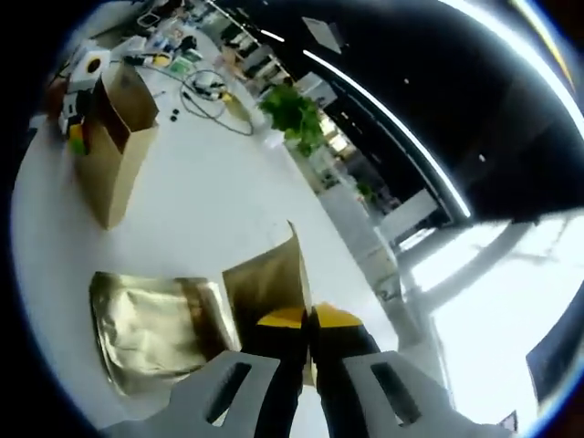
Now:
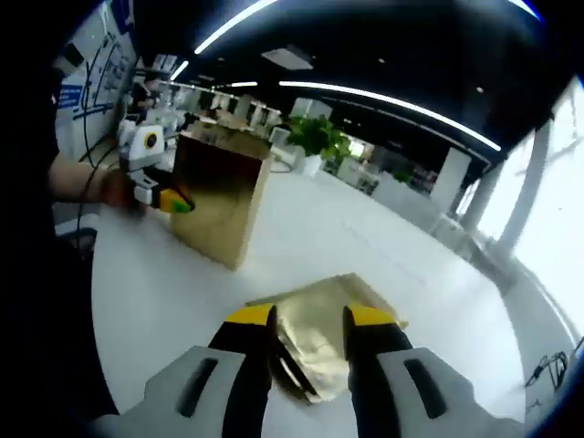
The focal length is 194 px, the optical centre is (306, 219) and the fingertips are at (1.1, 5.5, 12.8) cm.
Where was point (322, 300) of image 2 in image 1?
[160, 301]
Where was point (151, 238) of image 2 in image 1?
[60, 170]
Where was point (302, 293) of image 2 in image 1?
[140, 289]
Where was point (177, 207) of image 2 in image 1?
[76, 147]
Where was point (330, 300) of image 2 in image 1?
[169, 304]
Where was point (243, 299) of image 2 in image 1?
[97, 267]
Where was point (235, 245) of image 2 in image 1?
[107, 209]
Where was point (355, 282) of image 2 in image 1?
[203, 292]
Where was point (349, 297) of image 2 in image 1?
[187, 306]
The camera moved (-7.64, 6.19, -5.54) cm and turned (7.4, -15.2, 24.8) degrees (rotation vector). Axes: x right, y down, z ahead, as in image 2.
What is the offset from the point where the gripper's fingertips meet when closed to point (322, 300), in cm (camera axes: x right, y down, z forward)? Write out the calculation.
In image 1: (160, 301)
Lens distortion: too large to triangulate
Depth by eye ≈ 20.2 cm
Right of the camera ≈ 1.7 cm
Down from the camera ≈ 9.1 cm
Offset = (right, down, depth) − fingertips = (1.7, 9.1, 20.2) − (1.1, 5.5, 12.8) = (0.6, 3.6, 7.4) cm
Between the fingers? no
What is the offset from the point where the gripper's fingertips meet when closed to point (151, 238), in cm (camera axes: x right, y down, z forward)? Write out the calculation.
In image 1: (60, 170)
Lens distortion: too large to triangulate
Depth by eye ≈ 21.7 cm
Right of the camera ≈ -23.1 cm
Down from the camera ≈ 2.9 cm
Offset = (right, down, depth) − fingertips = (-23.1, 2.9, 21.7) − (1.1, 5.5, 12.8) = (-24.2, -2.6, 8.9) cm
Between the fingers? no
